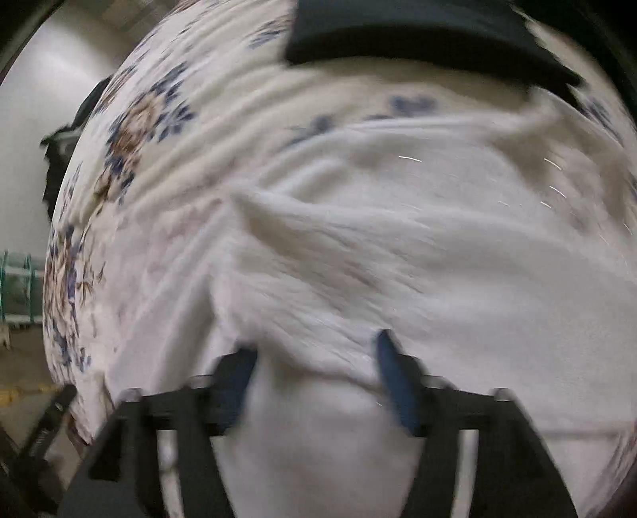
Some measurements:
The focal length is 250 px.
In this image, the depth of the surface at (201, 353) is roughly 130 mm.
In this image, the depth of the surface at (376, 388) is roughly 105 mm.
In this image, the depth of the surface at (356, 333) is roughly 116 mm.
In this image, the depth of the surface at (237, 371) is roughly 86 mm.
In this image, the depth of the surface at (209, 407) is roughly 66 mm.
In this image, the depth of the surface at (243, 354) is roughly 95 mm.
